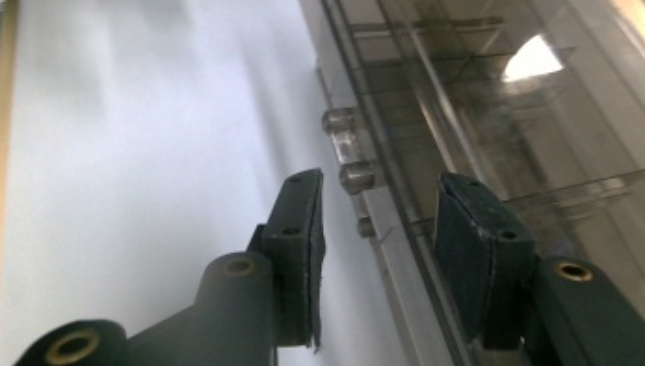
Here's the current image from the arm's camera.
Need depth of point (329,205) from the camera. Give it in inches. It's about 9.4 inches away.
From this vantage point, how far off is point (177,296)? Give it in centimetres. Approximately 20.8 centimetres.
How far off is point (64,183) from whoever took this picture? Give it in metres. 0.228 metres from the camera.
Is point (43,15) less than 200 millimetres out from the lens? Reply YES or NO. NO
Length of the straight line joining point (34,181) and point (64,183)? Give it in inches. It comes to 0.6 inches.
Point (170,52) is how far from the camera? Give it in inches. About 10.9 inches.
